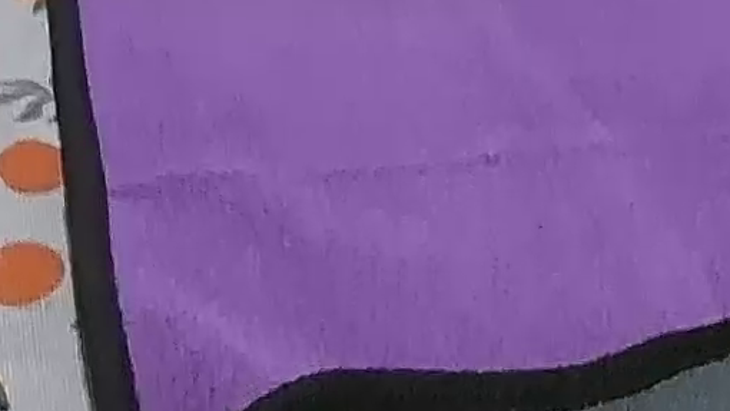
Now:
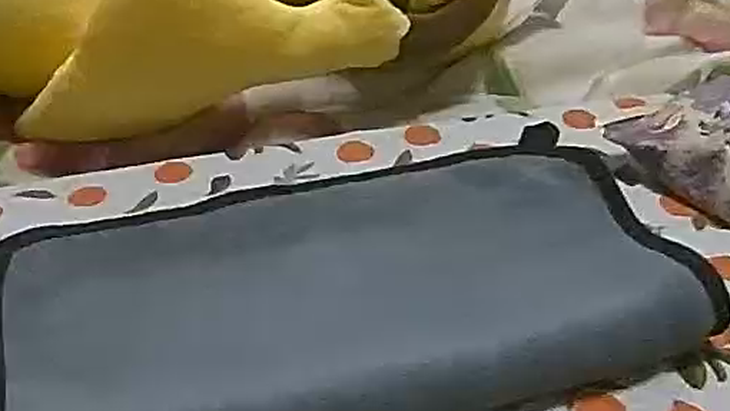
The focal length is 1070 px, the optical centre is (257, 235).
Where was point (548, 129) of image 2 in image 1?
out of view
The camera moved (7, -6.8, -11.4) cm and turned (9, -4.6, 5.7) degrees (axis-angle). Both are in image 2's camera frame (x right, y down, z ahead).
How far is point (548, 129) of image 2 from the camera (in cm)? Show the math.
Match in image 1: out of view, so can't triangulate
Estimated depth ≈ 59.3 cm
